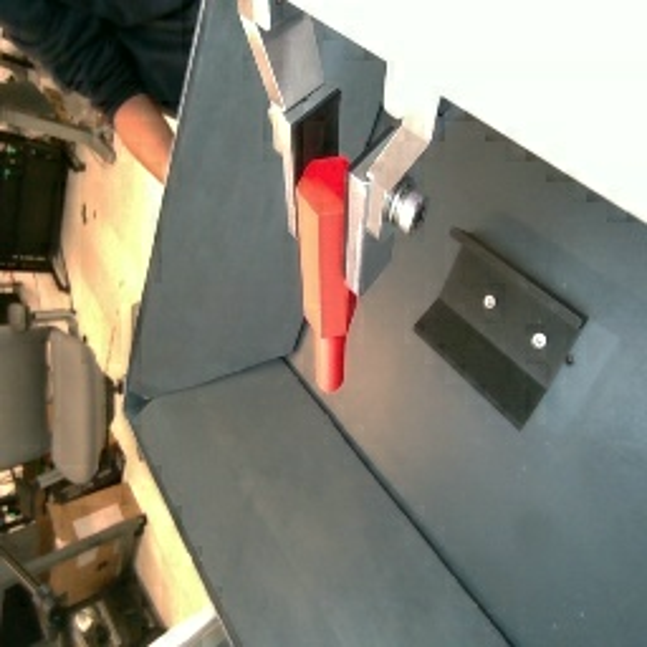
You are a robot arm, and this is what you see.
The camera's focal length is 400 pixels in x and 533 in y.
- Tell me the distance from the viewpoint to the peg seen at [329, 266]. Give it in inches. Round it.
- The peg seen at [329, 266] appears at a camera distance of 6 in.
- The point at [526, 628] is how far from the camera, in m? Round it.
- The point at [526, 628] sits 0.37 m from the camera.
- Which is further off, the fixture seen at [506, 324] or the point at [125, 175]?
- Between the fixture seen at [506, 324] and the point at [125, 175], the object deeper in the scene is the point at [125, 175].
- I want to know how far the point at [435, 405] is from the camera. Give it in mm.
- The range from the camera to the point at [435, 405] is 423 mm.
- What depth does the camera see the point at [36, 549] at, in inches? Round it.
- The camera sees the point at [36, 549] at a depth of 92 in.
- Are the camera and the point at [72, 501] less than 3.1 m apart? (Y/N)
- Y.
